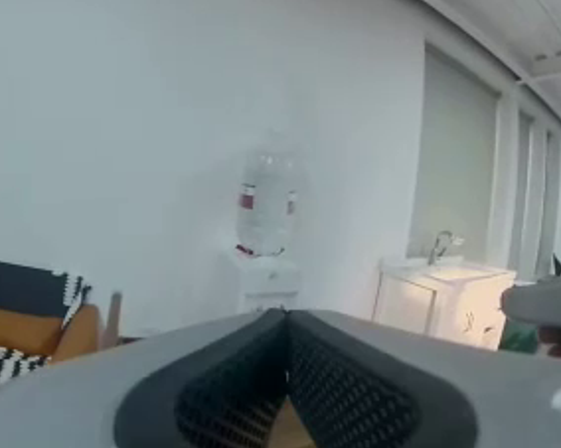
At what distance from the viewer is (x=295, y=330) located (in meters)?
0.109

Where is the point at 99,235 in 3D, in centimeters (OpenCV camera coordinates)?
(-78.4, 7.4, 120.4)

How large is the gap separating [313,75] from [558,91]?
4021 millimetres

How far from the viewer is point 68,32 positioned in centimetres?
97.9

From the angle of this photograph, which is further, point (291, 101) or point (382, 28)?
point (382, 28)

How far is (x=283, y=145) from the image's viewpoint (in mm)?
1281

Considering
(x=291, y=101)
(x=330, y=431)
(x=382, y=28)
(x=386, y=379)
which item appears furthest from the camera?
(x=382, y=28)

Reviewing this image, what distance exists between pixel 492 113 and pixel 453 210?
56.24 inches

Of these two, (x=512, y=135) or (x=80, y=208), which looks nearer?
(x=80, y=208)

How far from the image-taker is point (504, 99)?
2.825 metres

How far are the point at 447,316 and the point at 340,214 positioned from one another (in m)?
0.847

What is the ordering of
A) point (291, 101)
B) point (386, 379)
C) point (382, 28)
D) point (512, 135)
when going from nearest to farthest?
point (386, 379) → point (291, 101) → point (382, 28) → point (512, 135)

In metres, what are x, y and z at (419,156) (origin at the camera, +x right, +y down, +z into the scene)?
(1.109, -0.506, 2.189)

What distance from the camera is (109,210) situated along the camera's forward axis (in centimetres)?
120.4

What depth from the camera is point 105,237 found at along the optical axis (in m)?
1.216

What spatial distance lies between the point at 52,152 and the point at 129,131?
0.347 m

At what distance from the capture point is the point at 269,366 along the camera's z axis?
10.6 cm

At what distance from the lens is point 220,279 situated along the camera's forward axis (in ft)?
4.546

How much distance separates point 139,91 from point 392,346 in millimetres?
1411

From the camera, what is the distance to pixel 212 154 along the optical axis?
1.356 m

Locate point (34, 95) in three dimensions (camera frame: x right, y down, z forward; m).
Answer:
(-1.057, -0.499, 0.979)

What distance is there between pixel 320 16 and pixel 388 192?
1.194 metres

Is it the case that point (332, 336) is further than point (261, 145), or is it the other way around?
point (261, 145)
